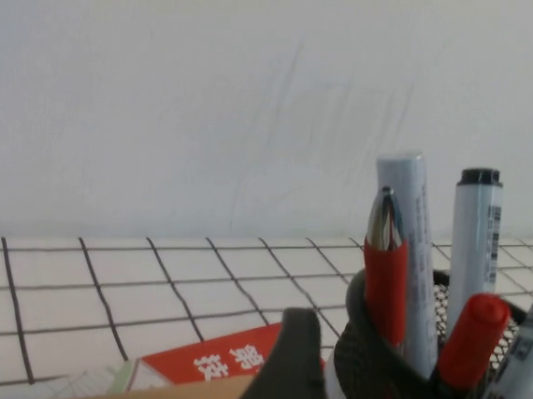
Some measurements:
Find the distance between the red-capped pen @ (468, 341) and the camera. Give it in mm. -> That's 147 millimetres.
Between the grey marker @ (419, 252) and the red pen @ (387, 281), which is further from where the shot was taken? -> The grey marker lies farther out.
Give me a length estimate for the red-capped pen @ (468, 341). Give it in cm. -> Looks like 2.7 centimetres.
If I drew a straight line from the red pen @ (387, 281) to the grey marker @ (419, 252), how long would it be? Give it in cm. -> 3.0 centimetres
